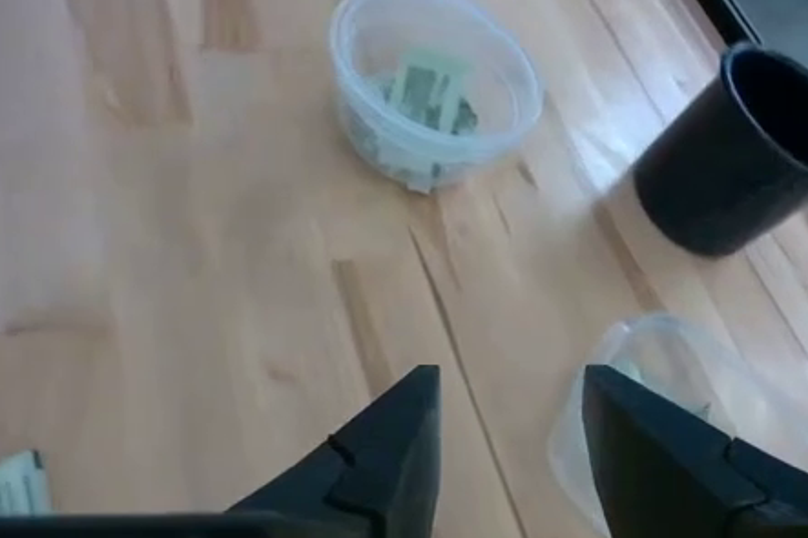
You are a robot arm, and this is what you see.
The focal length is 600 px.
how far up or down should you move the gripper, in its own frame, to line up on the black cup at (746, 148)? Report lengths in mm.
Answer: 20 up
Lateral shift needed to align the end effector with the black cup at (746, 148)? Report lengths in mm.
Answer: 131 to the right
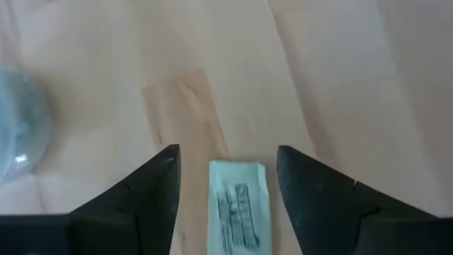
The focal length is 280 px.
how far up or down should you move the gripper, in its own frame, to line up on the Truvia packet at (239, 210)? Report lengths in mm.
Answer: 48 down
Lateral shift needed to align the end effector with the Truvia packet at (239, 210)? Report lengths in mm.
Answer: 9 to the right
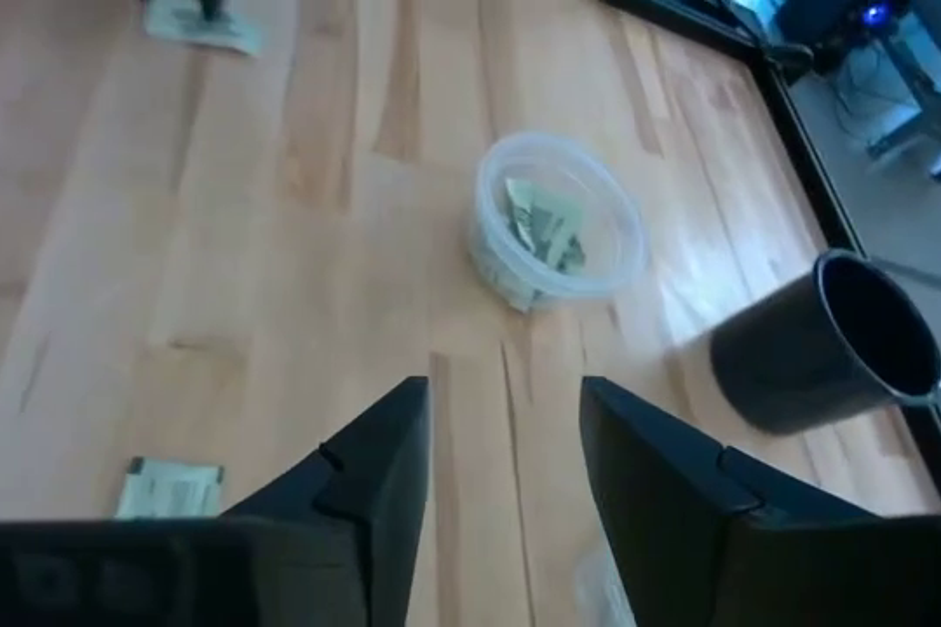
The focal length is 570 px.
Lateral shift needed to align the end effector with the black cup at (826, 342)? Report lengths in mm.
Answer: 187 to the right
